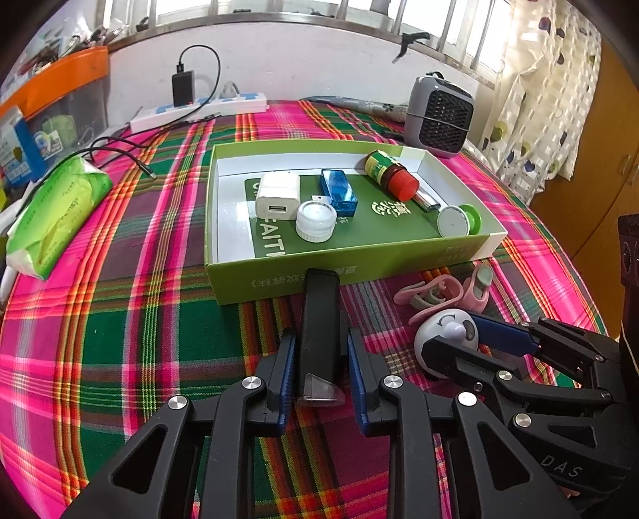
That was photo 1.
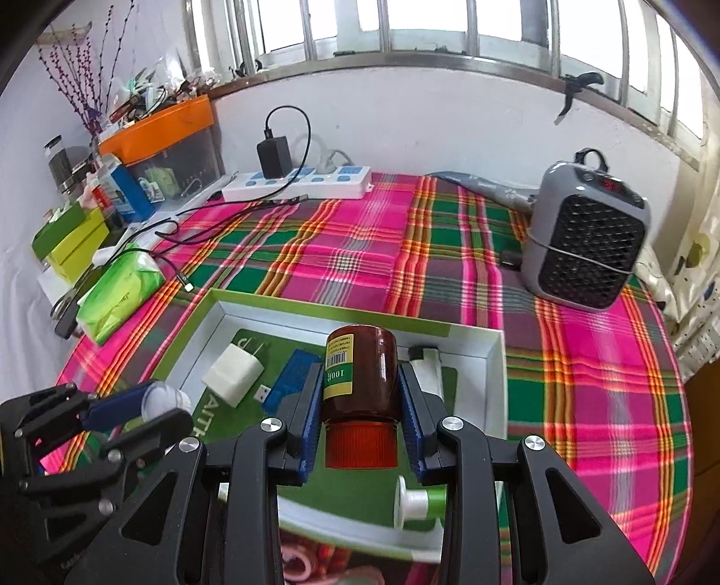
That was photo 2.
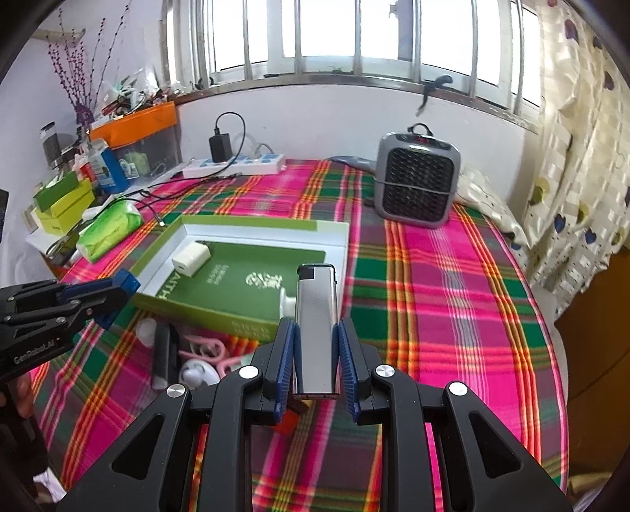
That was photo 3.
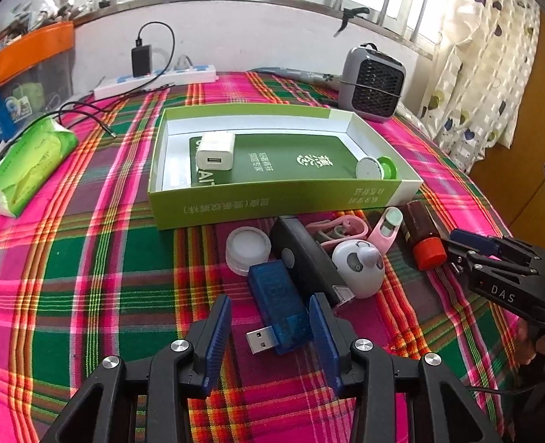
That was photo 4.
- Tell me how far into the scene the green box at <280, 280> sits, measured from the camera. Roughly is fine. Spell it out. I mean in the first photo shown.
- One hundred thirty millimetres
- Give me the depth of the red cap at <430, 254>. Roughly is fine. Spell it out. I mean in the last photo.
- One hundred fifty-nine millimetres
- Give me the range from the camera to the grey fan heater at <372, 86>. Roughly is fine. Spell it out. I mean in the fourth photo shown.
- Three hundred twenty-nine millimetres
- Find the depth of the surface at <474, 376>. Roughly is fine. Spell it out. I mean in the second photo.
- One hundred eighty-five millimetres
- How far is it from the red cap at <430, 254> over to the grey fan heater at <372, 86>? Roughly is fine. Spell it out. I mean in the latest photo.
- Three hundred nine millimetres
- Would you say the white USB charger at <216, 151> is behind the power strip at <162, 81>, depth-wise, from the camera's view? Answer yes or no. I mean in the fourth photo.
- No
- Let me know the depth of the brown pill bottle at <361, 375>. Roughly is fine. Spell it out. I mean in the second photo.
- Ninety-eight millimetres
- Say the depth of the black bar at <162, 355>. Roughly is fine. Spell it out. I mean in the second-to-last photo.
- One hundred sixty-six millimetres
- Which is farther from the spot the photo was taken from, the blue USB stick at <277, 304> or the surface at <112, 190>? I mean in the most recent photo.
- The surface at <112, 190>
